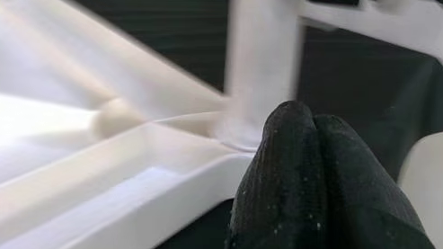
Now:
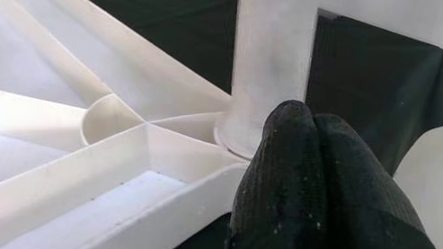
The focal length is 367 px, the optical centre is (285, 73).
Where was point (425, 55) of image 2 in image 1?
[419, 64]
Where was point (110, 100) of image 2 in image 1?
[116, 103]
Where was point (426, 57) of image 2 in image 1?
[420, 66]
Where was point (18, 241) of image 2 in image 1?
[30, 229]
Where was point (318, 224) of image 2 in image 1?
on the gripper
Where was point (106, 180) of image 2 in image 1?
[111, 175]
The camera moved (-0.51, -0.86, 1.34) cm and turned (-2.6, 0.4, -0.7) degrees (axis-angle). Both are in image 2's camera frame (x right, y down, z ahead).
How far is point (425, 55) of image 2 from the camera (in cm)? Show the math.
Match in image 1: (419, 64)
Lens distortion: small
With the camera's turn undone = (419, 64) rotated by (2.6, -0.4, 0.7) degrees = (417, 49)
Disparity in x = 417 − 425 = -8 px, too small to triangulate
Depth by eye ≈ 44.0 cm
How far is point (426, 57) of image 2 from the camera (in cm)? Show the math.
Match in image 1: (420, 66)
Lens distortion: small
With the camera's turn undone = (420, 66) rotated by (2.6, -0.4, 0.7) degrees = (418, 51)
Disparity in x = 418 − 426 = -8 px, too small to triangulate
Depth by eye ≈ 43.3 cm
